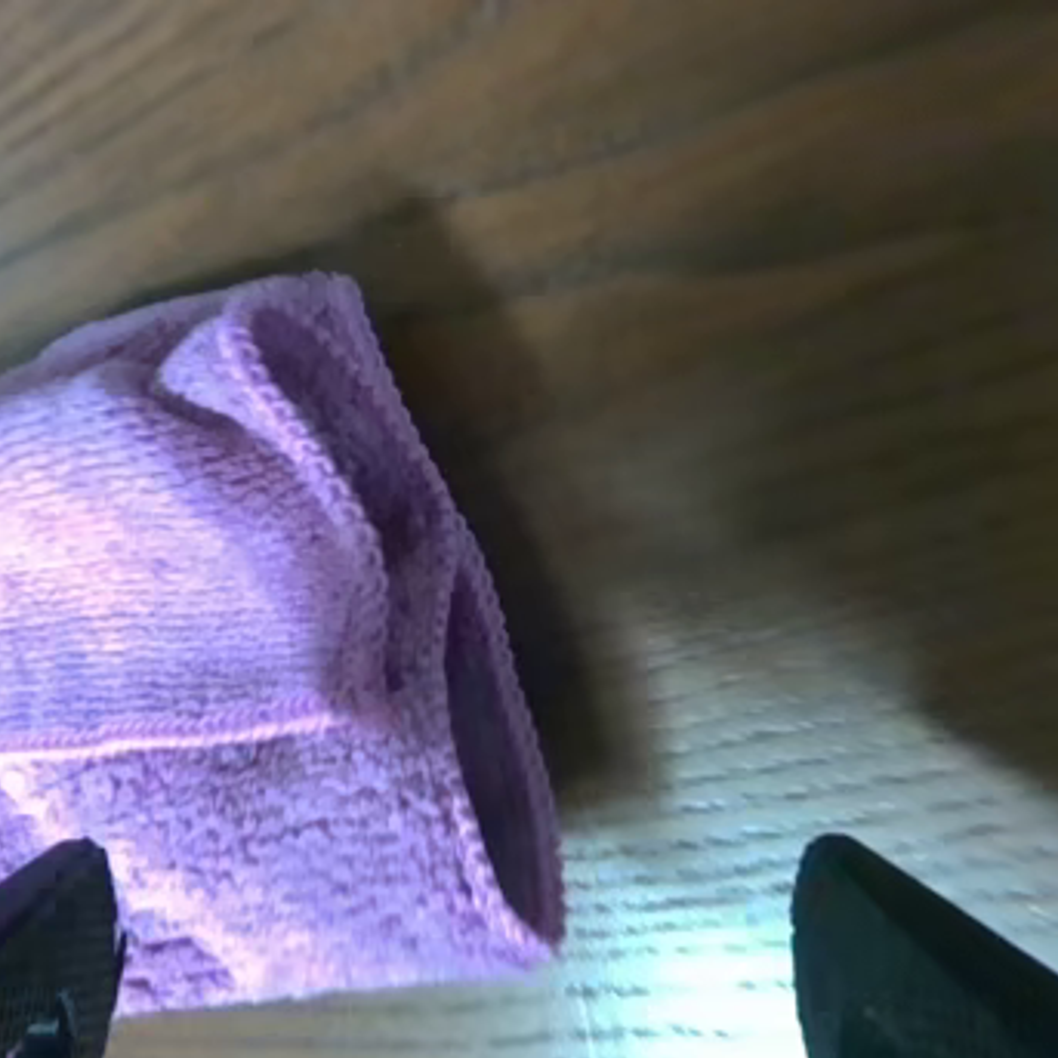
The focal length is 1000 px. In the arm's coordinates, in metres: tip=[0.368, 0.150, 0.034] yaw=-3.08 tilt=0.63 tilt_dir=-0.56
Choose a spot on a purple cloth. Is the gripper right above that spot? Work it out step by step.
Purple cloth: at (112, 621)
Where the gripper would land: (545, 841)
Error right in the image ≈ -0.064 m
Error up in the image ≈ 0.021 m
Image right, in the arm's axes = (cos(yaw), sin(yaw)) = (cos(-3.08), sin(-3.08)) = (-0.998, -0.062)
Image up, in the arm's axes = (-sin(yaw), cos(yaw)) = (0.062, -0.998)
Move = error right × image right + error up × image up = -0.064 × (-0.998, -0.062) + 0.021 × (0.062, -0.998) = (0.065, -0.017) m
New position = tip + move = (0.368, 0.150) + (0.065, -0.017) = (0.433, 0.133) m
Distance to move = √(0.065² + (-0.017)²) = 0.067 m
Lined up (within 0.02 m)? 0.067 ≥ 0.02, so no
